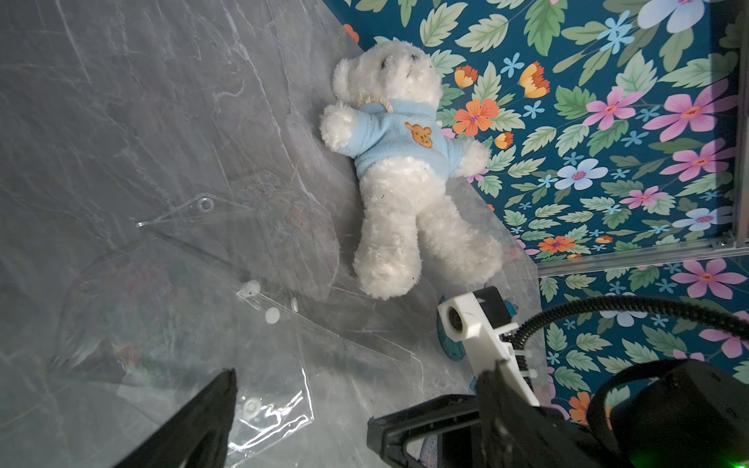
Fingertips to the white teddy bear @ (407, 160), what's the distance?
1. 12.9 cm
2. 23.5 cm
2. 23.5 cm

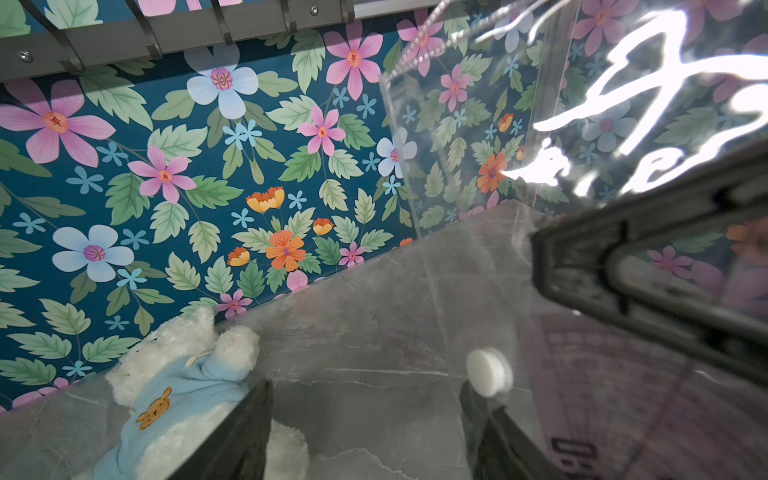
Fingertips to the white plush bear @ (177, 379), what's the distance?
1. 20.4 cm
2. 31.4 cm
2. 31.4 cm

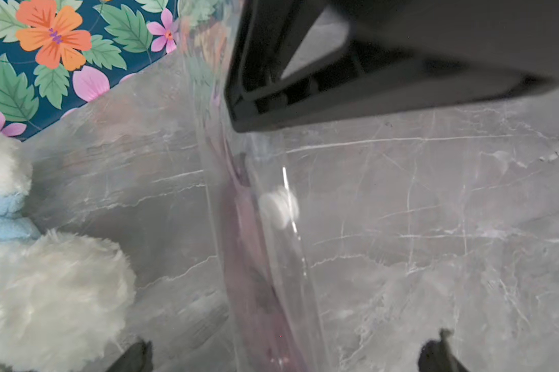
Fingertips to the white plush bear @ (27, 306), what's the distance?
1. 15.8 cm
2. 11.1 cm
1. 15.8 cm

